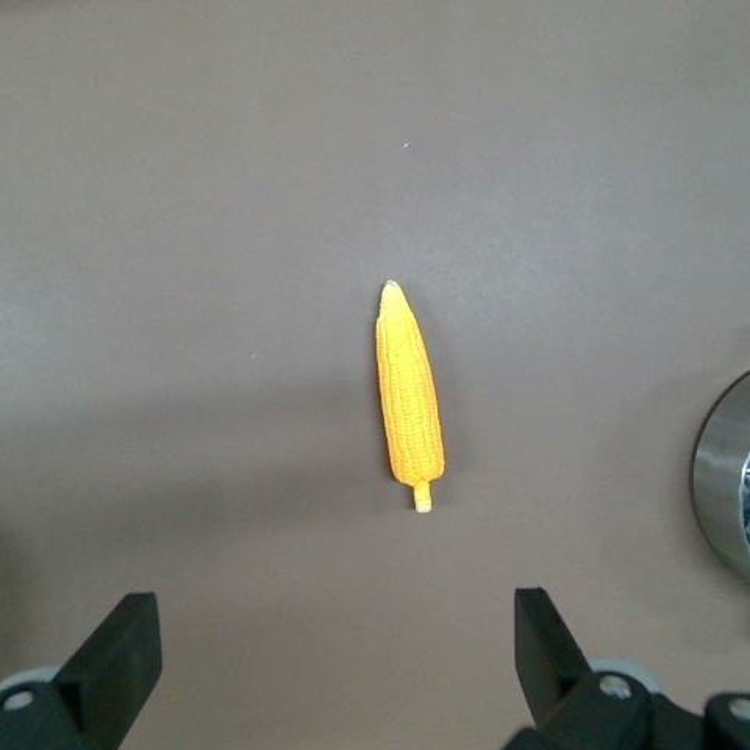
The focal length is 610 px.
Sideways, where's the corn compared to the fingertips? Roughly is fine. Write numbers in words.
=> right four centimetres
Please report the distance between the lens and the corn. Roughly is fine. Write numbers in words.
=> fifty-two centimetres
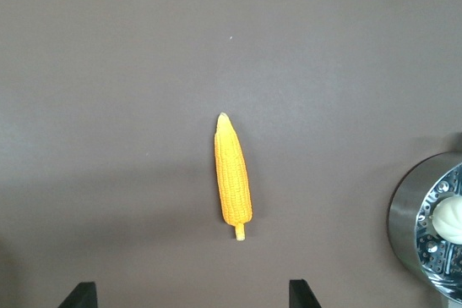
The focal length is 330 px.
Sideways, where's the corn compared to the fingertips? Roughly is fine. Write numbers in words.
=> right four centimetres
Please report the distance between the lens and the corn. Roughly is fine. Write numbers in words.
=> fifty-one centimetres
